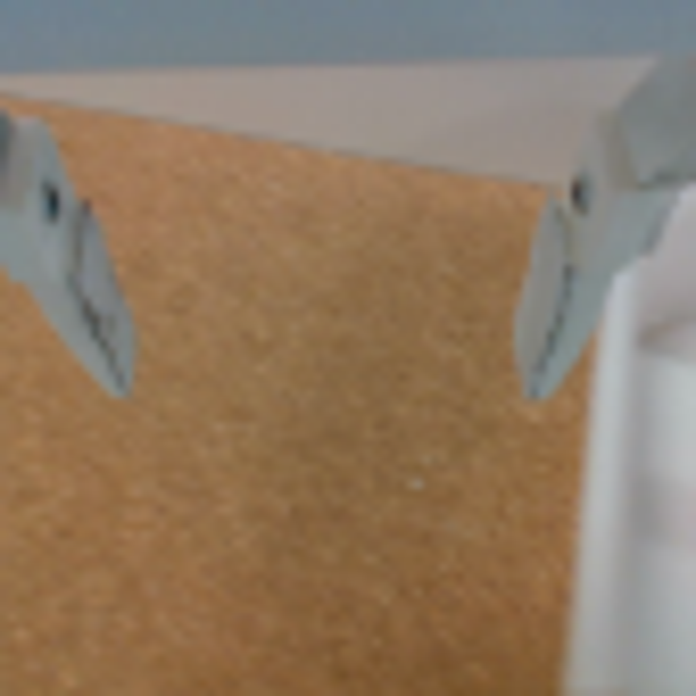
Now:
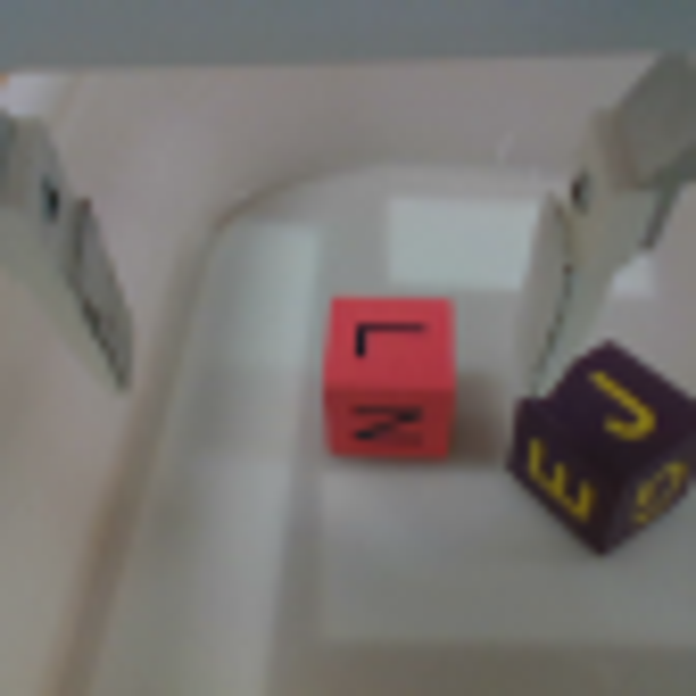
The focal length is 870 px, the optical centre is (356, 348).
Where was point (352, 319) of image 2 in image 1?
out of view
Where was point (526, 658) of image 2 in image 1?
out of view
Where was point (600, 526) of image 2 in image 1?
out of view
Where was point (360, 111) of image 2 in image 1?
out of view
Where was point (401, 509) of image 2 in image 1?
out of view
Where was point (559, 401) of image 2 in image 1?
out of view
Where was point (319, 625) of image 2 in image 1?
out of view
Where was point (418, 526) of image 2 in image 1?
out of view
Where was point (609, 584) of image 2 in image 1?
out of view
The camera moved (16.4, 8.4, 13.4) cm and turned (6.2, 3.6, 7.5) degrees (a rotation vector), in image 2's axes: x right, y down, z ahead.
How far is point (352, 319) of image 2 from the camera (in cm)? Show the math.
Match in image 1: out of view, so can't triangulate
Estimated depth ≈ 24.8 cm
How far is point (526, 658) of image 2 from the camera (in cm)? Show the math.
Match in image 1: out of view, so can't triangulate
Estimated depth ≈ 22.0 cm
